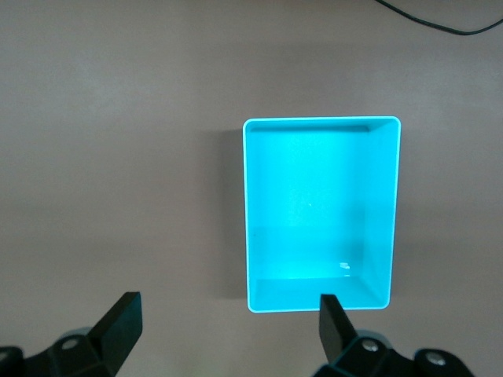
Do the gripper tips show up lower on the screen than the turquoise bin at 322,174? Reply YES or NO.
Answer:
YES
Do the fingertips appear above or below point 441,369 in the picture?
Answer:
above
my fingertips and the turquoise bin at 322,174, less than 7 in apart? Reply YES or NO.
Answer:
NO
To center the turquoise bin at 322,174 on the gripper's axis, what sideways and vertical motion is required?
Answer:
right by 5.5 in; up by 1.6 in
